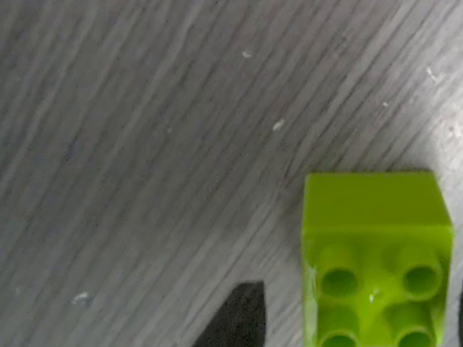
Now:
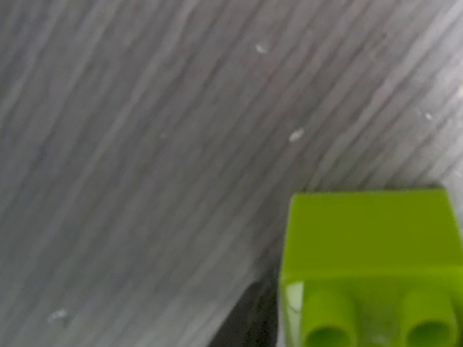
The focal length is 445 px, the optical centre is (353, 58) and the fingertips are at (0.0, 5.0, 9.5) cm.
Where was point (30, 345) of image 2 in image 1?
[56, 327]
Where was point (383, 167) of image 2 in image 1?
[352, 149]
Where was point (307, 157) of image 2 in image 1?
[288, 143]
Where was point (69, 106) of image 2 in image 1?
[93, 108]
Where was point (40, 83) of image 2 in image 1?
[70, 91]
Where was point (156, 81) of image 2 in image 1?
[163, 85]
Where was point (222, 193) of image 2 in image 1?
[218, 178]
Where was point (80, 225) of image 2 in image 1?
[100, 213]
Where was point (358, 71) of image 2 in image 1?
[325, 69]
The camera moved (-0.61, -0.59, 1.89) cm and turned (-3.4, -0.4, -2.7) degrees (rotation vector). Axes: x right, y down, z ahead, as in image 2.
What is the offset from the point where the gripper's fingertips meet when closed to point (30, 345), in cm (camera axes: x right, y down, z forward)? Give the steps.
Same point in image 1: (56, 327)
Lens distortion: small
Corrected for the turn = (56, 327) rotated by (3.4, 0.4, 2.7) degrees = (59, 278)
Parallax in y = 278 - 345 = -67 px
Pixels from centre = 278 - 58 = 220 px
Depth = (focal length × move down - pixels from centre × move ahead) / parallax = (445 × (-0.59) - 220 × 1.89) / (-67) = (-262.55 - 415.8) / (-67) = -678.35 / (-67) = 10.1 cm
Right of the camera ≈ -7.4 cm
Down from the camera ≈ 6.1 cm
From the fingertips = (right, down, depth) - fingertips = (-7.4, 6.1, 10.1) - (0.0, 5.0, 9.5) = (-7.4, 1.1, 0.6) cm
Between the fingers? no
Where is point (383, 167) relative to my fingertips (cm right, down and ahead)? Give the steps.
Same point in image 1: (352, 149)
Lens distortion: small
Corrected for the turn = (352, 149) rotated by (3.4, 0.4, 2.7) degrees = (351, 122)
Parallax in y = 122 - 167 = -45 px
Pixels from centre = 122 - 58 = 64 px
Depth = (focal length × move down - pixels from centre × move ahead) / parallax = (445 × (-0.59) - 64 × 1.89) / (-45) = (-262.55 - 120.96) / (-45) = -383.51 / (-45) = 8.5 cm
Right of the camera = (x - centre x) × depth / focal length = (383 - 353) × 8.5 / 445 = 0.6 cm
Down from the camera = (y - centre y) × depth / focal length = (167 - 58) × 8.5 / 445 = 2.1 cm
From the fingertips = (right, down, depth) - fingertips = (0.6, 2.1, 8.5) - (0.0, 5.0, 9.5) = (0.6, -2.9, -1.0) cm
Between the fingers? no
